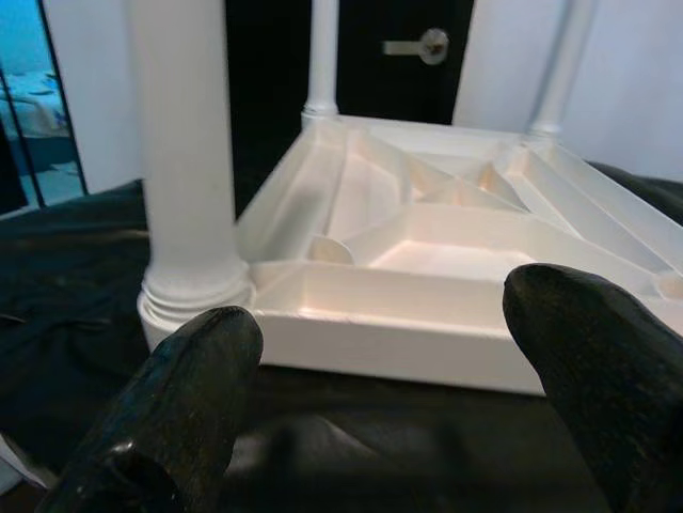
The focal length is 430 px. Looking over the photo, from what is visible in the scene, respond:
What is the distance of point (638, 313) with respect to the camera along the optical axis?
70 millimetres

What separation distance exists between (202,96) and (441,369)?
0.156m

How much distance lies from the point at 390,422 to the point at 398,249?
160 mm

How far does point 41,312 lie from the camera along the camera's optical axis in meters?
0.227

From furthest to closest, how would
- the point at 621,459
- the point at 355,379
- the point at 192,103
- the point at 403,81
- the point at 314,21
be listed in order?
1. the point at 403,81
2. the point at 314,21
3. the point at 355,379
4. the point at 192,103
5. the point at 621,459

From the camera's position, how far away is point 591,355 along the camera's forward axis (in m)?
0.072

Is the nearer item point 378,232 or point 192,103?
point 192,103

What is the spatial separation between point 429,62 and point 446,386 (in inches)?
30.41

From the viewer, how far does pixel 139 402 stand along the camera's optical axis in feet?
0.208

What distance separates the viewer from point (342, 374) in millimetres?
210

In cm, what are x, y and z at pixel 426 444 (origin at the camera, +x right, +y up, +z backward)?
(3.3, -7.7, -17.5)

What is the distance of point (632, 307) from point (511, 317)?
32mm

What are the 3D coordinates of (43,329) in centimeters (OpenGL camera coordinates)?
(-14.9, -3.8, -21.6)

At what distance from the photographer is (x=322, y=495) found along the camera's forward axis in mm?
154

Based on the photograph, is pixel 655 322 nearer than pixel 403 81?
Yes

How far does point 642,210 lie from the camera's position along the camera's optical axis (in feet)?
1.225

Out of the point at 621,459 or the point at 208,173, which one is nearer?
the point at 621,459

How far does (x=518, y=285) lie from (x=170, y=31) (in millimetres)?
134

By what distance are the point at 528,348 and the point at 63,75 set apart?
1.525 meters

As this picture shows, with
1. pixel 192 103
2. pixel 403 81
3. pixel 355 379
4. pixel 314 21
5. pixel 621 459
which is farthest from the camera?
pixel 403 81

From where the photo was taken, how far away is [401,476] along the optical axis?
16.2cm

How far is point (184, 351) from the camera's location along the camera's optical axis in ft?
0.243

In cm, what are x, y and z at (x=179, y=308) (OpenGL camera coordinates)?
(-7.1, -2.4, -19.0)
